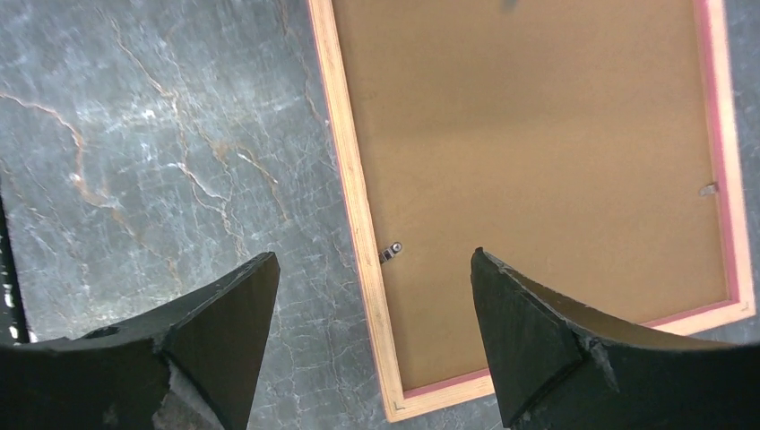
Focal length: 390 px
Operator: How far must you still advance to be level with the small metal clip near [389, 253]? Measure in millimeters.
Robot: 76 mm
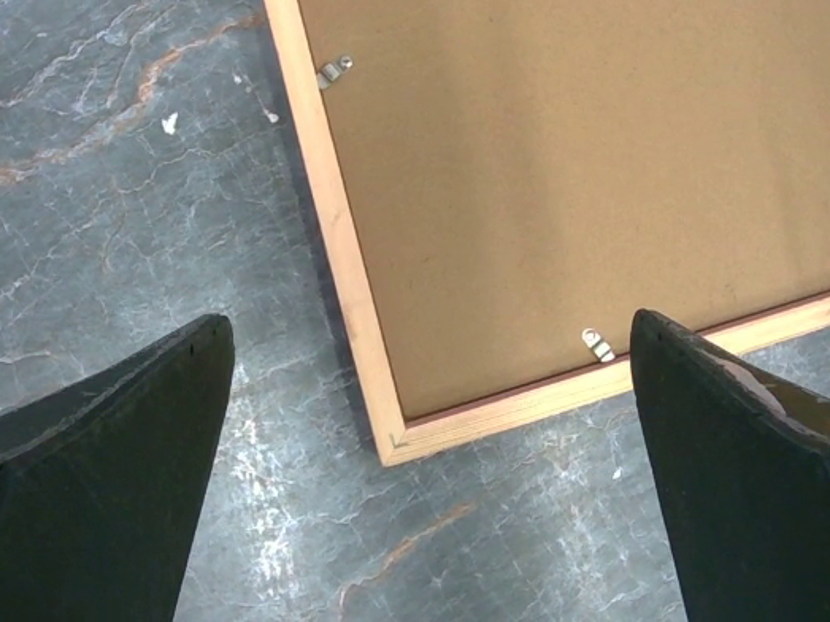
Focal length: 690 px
Operator: How far must you still advance to be level with the small metal clip near [335, 67]? Measure in millimeters.
Robot: 198 mm
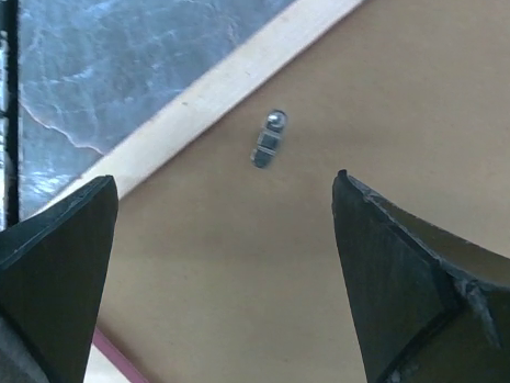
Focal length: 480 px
Operator: How far must you still advance to be level with the small metal clip near [271, 133]? Measure in millimeters.
Robot: 35 mm
